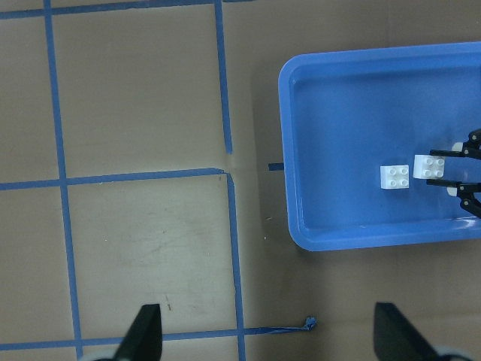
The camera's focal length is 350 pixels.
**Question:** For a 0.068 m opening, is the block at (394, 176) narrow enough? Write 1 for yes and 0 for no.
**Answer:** 1

